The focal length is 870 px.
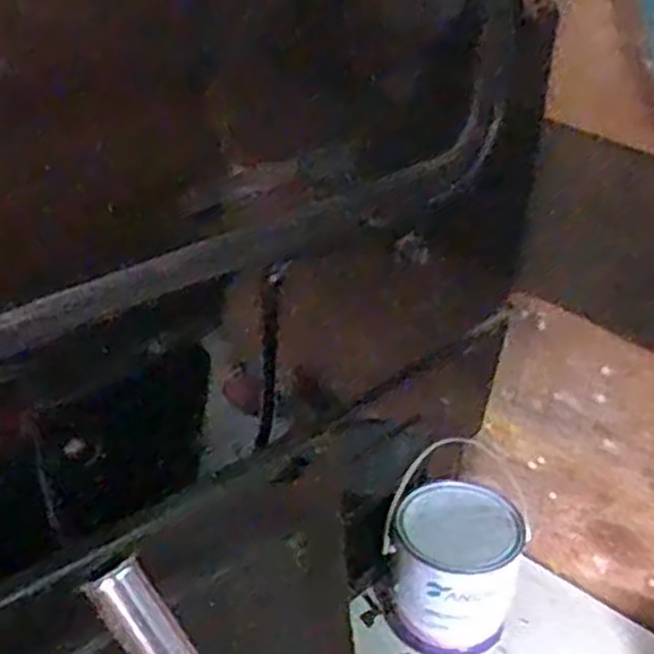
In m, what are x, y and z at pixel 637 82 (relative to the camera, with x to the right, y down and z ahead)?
(0.269, -0.207, 0.774)

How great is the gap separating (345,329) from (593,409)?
322 mm

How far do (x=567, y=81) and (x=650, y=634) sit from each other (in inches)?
24.42

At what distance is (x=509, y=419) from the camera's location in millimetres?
1036

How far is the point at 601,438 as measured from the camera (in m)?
0.956

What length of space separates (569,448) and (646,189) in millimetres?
311

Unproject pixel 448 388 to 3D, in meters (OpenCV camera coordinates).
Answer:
(0.152, 0.078, 1.070)

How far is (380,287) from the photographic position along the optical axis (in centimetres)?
103.9

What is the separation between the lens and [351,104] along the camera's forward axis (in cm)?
96.3

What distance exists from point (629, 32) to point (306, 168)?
38.5 centimetres

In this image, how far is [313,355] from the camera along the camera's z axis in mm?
1138

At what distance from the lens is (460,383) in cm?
105.4

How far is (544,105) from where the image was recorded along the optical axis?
0.871 m

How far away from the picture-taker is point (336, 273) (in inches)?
41.78

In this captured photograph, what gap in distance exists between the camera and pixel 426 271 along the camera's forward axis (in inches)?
38.81

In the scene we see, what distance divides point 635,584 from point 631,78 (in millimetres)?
562

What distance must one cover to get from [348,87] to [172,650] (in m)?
0.689

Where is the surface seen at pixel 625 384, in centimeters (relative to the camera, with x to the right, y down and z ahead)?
(32.0, 6.2, 90.9)
